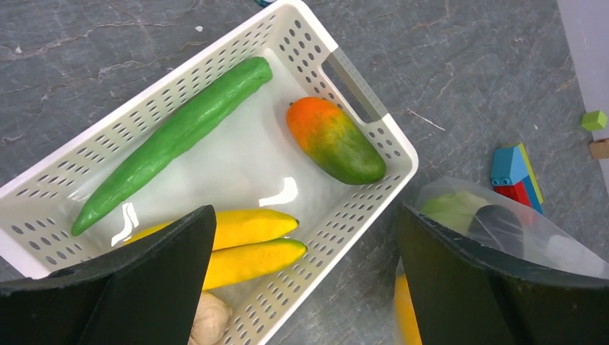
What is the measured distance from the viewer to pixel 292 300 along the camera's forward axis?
0.27m

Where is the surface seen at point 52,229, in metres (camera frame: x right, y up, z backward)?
(-0.204, -0.045, -0.245)

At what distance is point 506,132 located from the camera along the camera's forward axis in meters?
0.49

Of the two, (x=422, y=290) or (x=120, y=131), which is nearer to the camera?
(x=422, y=290)

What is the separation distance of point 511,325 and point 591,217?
671 mm

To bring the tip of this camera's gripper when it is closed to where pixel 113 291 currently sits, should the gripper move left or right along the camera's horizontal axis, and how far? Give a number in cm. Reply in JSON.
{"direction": "left", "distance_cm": 4.3}

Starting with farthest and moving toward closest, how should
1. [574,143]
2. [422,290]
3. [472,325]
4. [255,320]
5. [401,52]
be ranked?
1. [574,143]
2. [401,52]
3. [255,320]
4. [422,290]
5. [472,325]

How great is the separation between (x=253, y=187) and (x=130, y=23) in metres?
0.20

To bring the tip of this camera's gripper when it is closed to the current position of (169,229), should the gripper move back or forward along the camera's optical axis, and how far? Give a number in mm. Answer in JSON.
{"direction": "back", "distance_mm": 39}

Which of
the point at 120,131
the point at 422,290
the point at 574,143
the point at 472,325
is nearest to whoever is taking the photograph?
the point at 472,325

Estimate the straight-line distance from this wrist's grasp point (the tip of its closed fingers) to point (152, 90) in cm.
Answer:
16.4

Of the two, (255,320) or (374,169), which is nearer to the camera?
(255,320)

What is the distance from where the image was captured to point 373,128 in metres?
0.32

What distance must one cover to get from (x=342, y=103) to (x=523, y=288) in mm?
287

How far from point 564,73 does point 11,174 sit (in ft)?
2.59

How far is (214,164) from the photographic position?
32.0cm

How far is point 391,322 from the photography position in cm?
38.6

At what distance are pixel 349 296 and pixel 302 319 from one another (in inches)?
2.43

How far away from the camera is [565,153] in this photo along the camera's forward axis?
0.54 m

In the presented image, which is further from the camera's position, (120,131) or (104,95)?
(104,95)

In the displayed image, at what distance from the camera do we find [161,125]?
12.04 inches

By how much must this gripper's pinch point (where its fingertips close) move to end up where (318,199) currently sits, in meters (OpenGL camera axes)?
(0.012, -0.012, -0.212)

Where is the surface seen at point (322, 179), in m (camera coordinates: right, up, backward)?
(0.015, -0.007, -0.364)

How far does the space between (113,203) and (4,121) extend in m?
0.11

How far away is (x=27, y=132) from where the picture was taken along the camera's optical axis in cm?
26.9

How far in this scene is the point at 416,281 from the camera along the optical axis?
0.394 ft

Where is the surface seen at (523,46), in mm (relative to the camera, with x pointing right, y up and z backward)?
(361, 214, -517)
